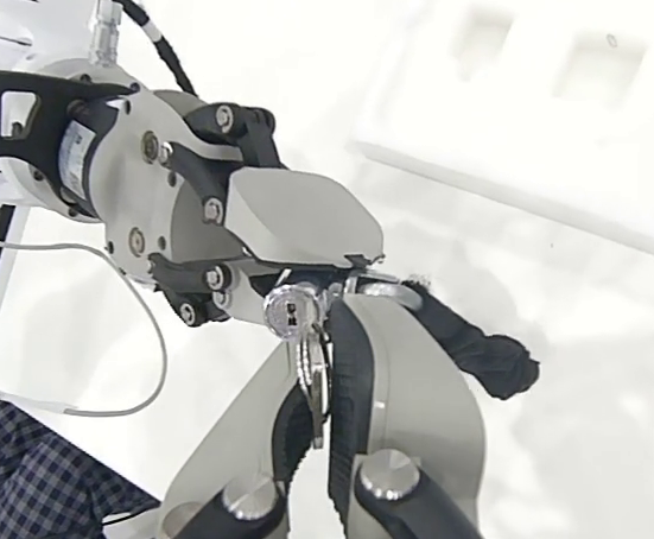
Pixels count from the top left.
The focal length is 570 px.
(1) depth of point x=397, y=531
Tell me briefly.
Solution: Close to 0.075 m.
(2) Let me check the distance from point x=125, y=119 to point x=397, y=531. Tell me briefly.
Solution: Looks like 0.212 m.
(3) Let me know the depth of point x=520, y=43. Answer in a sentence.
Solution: The depth is 0.442 m.
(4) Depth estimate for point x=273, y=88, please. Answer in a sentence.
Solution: Its depth is about 0.573 m.
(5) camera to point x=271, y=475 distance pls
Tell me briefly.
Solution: Approximately 0.090 m.
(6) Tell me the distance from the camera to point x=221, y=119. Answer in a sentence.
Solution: I'd say 0.214 m.
